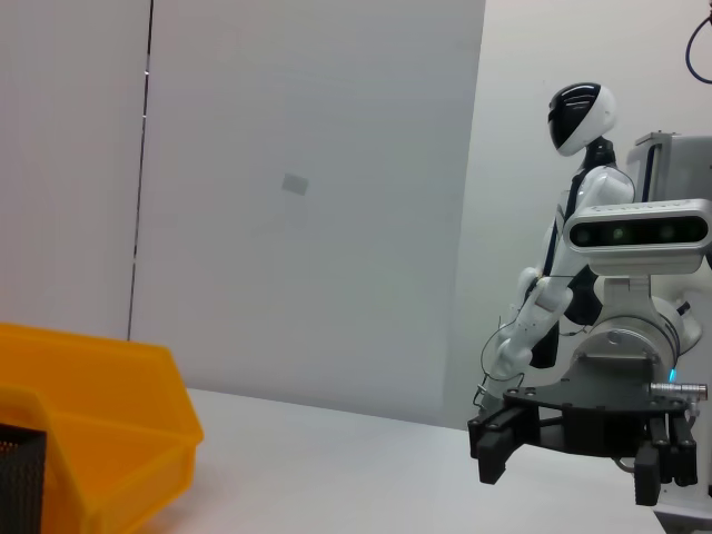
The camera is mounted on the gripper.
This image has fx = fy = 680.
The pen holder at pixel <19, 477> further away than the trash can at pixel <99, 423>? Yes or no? No
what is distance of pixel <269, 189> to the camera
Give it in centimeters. 83 centimeters
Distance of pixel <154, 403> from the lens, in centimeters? 50 centimeters
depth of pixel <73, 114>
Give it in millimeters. 725 millimeters
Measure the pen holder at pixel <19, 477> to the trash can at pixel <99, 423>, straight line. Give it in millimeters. 189 millimeters
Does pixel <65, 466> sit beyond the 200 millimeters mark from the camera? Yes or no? Yes
